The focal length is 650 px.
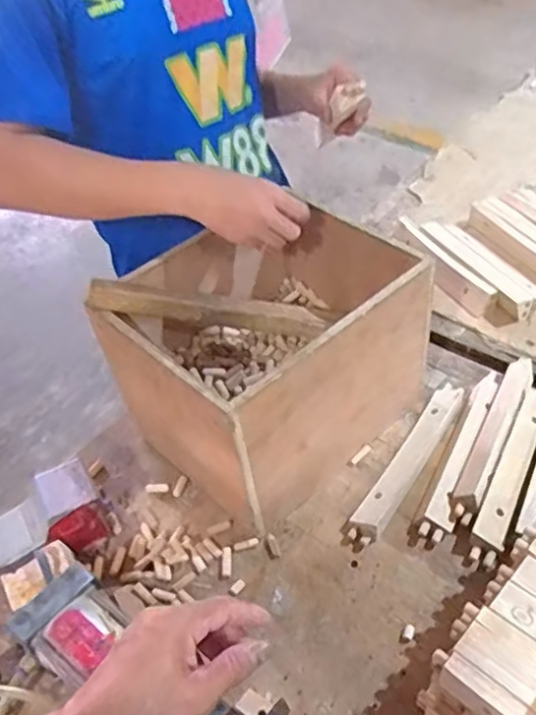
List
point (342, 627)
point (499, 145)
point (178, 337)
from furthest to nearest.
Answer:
1. point (499, 145)
2. point (178, 337)
3. point (342, 627)

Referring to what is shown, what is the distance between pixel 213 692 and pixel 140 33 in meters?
0.731

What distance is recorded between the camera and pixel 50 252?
270.4 centimetres

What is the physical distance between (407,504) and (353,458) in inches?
3.84

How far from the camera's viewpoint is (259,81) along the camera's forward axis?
3.372 feet

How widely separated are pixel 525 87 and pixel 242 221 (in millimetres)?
1068

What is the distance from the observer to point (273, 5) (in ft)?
3.400

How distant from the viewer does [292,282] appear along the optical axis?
98.2 centimetres

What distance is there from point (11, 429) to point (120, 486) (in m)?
1.375

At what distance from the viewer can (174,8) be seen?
0.838 m

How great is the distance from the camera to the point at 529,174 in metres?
1.278

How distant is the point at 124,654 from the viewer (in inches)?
17.13

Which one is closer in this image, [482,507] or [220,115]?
[482,507]

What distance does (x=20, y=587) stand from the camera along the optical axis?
724 mm

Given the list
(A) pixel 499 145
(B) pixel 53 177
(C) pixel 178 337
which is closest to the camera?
(B) pixel 53 177

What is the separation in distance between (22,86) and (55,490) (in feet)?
1.486

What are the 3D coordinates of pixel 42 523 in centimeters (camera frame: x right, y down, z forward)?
(-25.7, 19.2, 75.1)

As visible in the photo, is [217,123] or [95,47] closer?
[95,47]

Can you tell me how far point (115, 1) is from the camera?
80.3 cm

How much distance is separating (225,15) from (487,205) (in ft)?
1.714

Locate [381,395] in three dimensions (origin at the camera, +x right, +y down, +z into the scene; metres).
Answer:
(0.146, 0.050, 0.828)

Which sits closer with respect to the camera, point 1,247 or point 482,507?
point 482,507

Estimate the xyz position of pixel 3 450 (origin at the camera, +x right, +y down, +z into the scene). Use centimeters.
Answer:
(-81.7, 29.7, 207.3)
